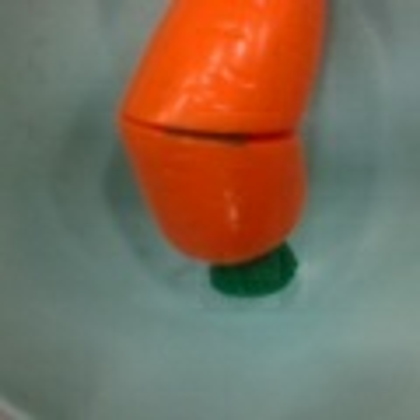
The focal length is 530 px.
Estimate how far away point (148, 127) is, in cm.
9.4
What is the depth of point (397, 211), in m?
0.131
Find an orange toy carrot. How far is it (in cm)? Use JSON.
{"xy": [211, 113], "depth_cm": 9.1}
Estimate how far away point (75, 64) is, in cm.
11.8
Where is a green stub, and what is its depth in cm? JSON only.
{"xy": [271, 274], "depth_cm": 11.8}
